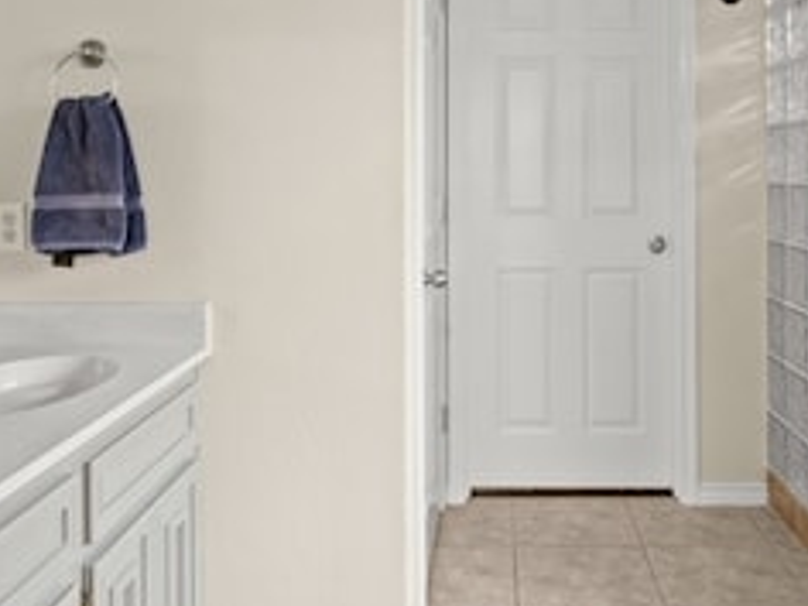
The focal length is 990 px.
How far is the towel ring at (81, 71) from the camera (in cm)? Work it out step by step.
Opposite edges: (49, 73), (116, 74)
Actual size ≈ 14.8 cm
Size in pixels = √((116 - 49)² + (74 - 73)²) = 67 px
Depth = focal length × actual size / size in pixels = 990 × 14.8 / 67 = 218.7 cm
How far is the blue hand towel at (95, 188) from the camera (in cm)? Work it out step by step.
Opposite edges: (87, 94), (87, 257)
Actual size ≈ 33.9 cm
Size in pixels = 257 - 94 = 163 px
Depth = focal length × actual size / size in pixels = 990 × 33.9 / 163 = 205.9 cm
